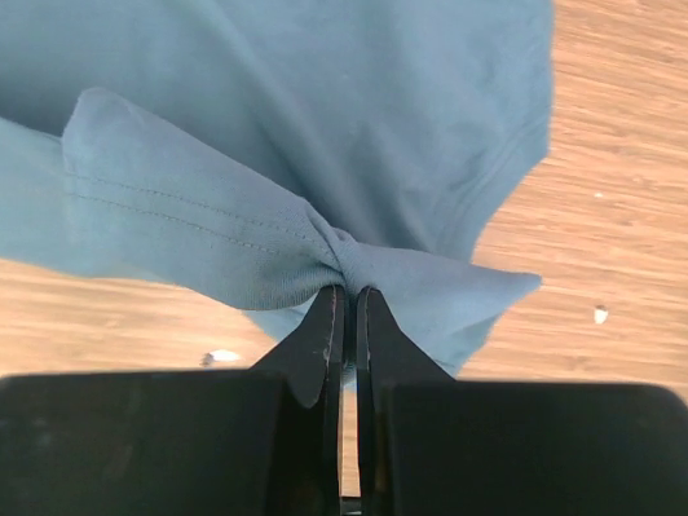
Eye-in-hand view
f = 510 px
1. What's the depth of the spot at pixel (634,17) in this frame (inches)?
14 inches.
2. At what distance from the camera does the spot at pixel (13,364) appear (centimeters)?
32 centimeters.
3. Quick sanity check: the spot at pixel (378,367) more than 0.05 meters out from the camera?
Yes.
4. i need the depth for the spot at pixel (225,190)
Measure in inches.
6 inches.
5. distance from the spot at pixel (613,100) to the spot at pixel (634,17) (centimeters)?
6 centimeters.
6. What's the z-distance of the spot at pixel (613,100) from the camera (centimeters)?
35 centimeters.
